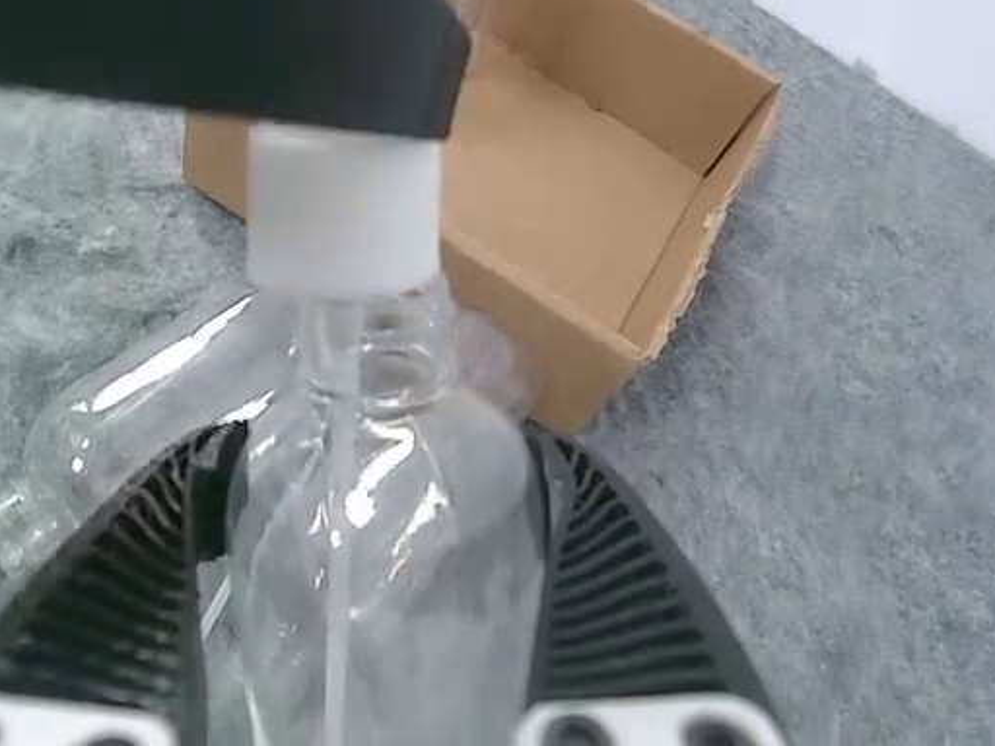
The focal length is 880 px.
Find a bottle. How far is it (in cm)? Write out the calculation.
Position in the image: (387, 513)
Opposite edges: (251, 435), (519, 435)
Span in pixels = 519 - 251 = 268 px
Actual span ≈ 3.8 cm
Depth = focal length * actual span / span in pixels = 880 * 3.8 / 268 = 12.5 cm
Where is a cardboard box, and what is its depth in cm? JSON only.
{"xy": [613, 129], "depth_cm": 41.4}
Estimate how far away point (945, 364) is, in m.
0.382
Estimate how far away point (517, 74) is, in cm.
42.0
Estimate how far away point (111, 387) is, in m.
0.259
